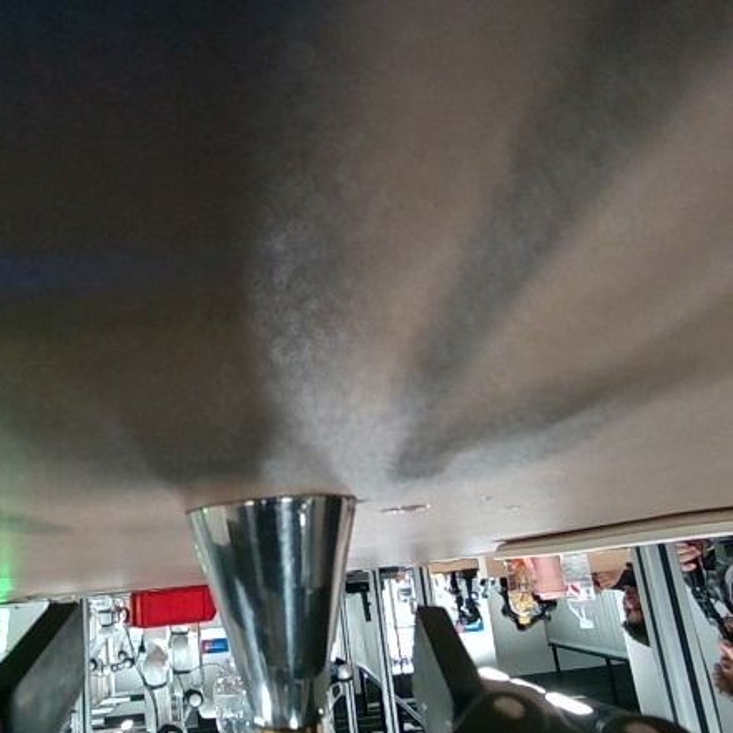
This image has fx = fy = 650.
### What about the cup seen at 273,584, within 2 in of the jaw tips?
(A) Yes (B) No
(A)

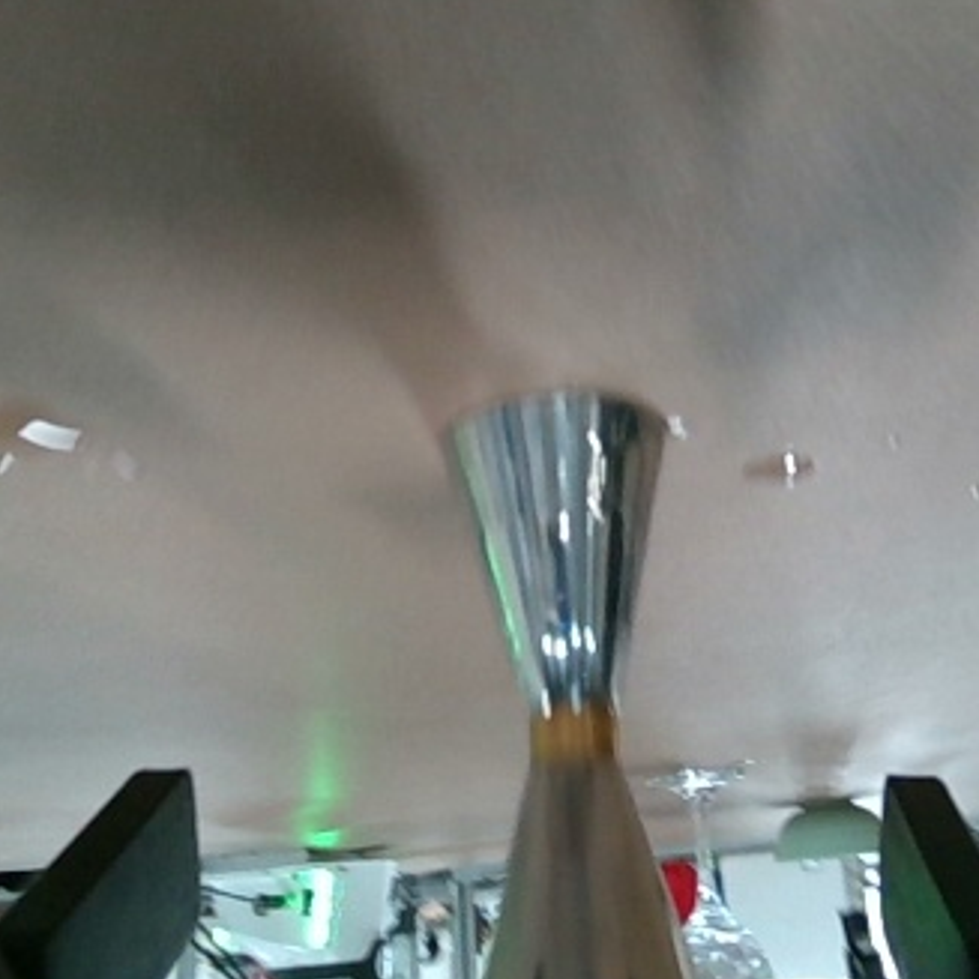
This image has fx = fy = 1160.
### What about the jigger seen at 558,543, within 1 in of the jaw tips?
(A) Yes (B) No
(B)

